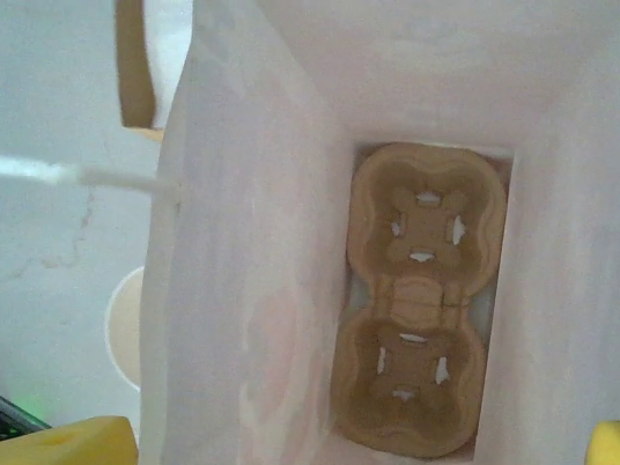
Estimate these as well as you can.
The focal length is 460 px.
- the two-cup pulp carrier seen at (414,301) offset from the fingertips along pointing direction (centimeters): 20.9
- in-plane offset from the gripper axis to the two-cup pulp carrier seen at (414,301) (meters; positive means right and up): +0.039, -0.086
